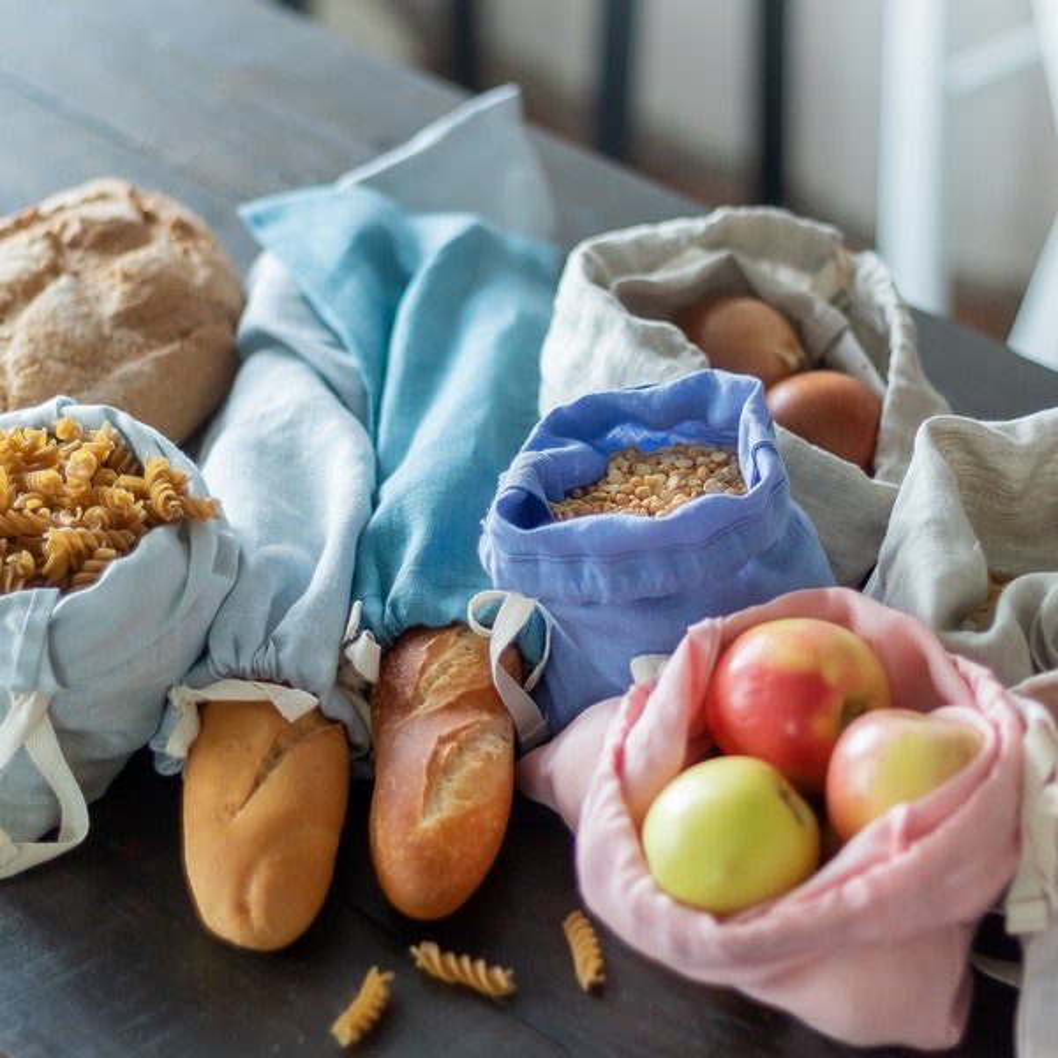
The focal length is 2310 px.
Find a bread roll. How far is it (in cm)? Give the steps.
Pixel: (438, 769)
Edges: (431, 917), (452, 625)
Span in the image = sqrt((452 - 431)**2 + (917 - 625)**2) = 293 px
True span ~ 13.2 cm
Depth = focal length * true span / span in the image = 2310 * 13.2 / 293 = 104.1 cm
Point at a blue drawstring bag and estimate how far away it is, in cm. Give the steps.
Pixel: (639, 554)
Edges: (536, 685), (773, 427)
Span in the image = sqrt((773 - 536)**2 + (685 - 427)**2) = 350 px
True span ~ 15.4 cm
Depth = focal length * true span / span in the image = 2310 * 15.4 / 350 = 101.6 cm
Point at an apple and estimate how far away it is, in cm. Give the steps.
Pixel: (792, 693)
Edges: (711, 734), (873, 653)
Span in the image = sqrt((873 - 711)**2 + (734 - 653)**2) = 181 px
True span ~ 7.5 cm
Depth = focal length * true span / span in the image = 2310 * 7.5 / 181 = 95.7 cm
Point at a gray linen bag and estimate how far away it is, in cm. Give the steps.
Pixel: (797, 284)
Edges: (579, 245), (914, 432)
Span in the image = sqrt((914 - 579)**2 + (432 - 245)**2) = 384 px
True span ~ 20.4 cm
Depth = focal length * true span / span in the image = 2310 * 20.4 / 384 = 122.7 cm
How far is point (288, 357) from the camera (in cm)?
128.2
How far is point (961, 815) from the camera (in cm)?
90.3
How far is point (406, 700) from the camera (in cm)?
106.5
